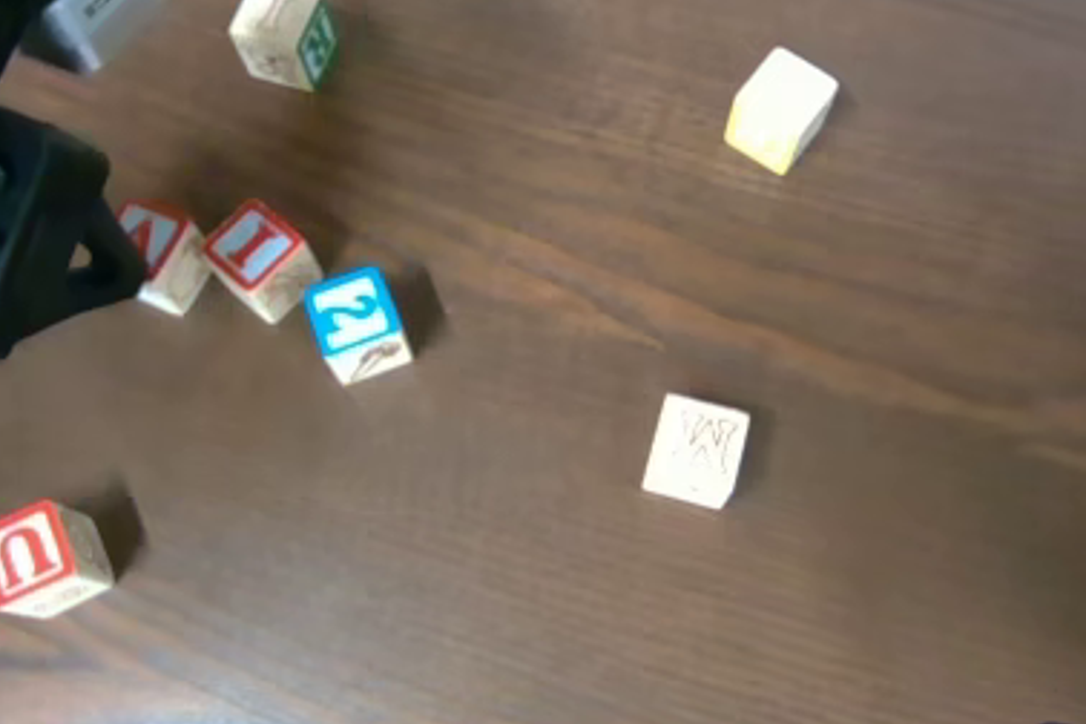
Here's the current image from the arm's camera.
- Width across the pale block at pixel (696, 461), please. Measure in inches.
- 1.2 inches
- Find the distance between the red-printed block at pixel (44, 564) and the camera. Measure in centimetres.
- 31.9 centimetres
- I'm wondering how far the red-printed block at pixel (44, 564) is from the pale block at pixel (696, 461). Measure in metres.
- 0.227 metres
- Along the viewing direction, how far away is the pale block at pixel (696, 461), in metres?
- 0.324 metres
